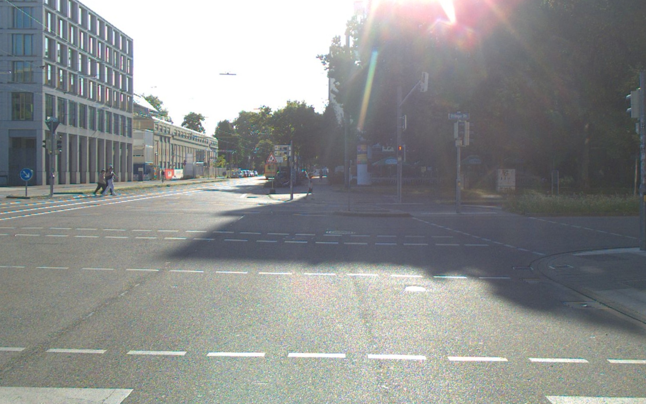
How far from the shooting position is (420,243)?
16312 millimetres

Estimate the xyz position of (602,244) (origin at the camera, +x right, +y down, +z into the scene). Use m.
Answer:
(6.45, 0.93, 16.34)

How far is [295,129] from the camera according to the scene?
261 ft

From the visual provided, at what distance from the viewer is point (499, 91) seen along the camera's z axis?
4165 centimetres

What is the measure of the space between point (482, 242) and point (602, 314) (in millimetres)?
8299

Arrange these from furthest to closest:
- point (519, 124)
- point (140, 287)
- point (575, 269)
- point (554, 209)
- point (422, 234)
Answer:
point (519, 124) > point (554, 209) > point (422, 234) > point (575, 269) > point (140, 287)

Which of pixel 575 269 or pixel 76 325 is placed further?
pixel 575 269

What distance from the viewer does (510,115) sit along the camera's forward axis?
44860 millimetres

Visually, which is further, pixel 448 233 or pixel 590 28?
pixel 590 28

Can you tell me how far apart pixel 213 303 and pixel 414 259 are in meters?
5.64

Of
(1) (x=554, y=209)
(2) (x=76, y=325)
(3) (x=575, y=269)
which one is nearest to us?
(2) (x=76, y=325)

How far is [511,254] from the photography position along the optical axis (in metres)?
14.5

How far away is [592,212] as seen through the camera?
24.0 metres

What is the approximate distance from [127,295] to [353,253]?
5.94m

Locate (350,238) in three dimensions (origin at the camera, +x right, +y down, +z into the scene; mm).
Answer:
(670, 842, 17200)

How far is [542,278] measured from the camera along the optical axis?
443 inches

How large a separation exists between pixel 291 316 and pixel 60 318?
7.99ft

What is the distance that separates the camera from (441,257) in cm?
1383

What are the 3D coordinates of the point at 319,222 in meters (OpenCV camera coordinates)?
(-0.12, 0.58, 21.85)

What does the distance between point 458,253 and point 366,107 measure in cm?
3361

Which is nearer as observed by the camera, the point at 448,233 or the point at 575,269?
the point at 575,269

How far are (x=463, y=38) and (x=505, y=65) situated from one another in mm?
3048

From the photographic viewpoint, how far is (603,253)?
14.1 metres
